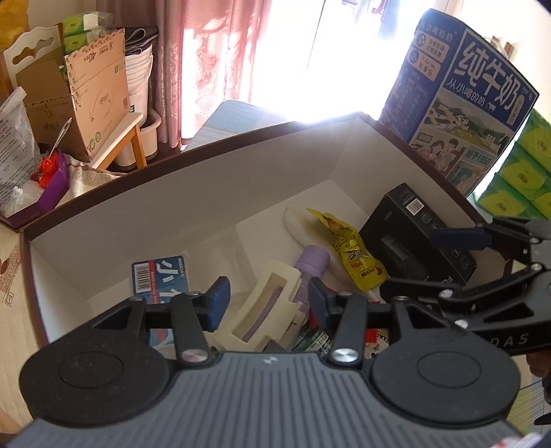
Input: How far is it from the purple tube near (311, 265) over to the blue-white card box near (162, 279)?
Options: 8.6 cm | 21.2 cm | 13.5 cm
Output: 13.5 cm
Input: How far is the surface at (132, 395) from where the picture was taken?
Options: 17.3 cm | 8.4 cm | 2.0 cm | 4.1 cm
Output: 4.1 cm
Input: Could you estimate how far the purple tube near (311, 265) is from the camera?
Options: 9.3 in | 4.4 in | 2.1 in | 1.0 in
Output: 9.3 in
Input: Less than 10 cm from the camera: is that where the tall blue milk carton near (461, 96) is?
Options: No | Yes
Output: No
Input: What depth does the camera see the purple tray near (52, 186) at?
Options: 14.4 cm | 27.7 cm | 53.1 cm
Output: 53.1 cm
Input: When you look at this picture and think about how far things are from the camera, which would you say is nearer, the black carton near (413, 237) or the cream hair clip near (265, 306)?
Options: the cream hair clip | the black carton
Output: the cream hair clip
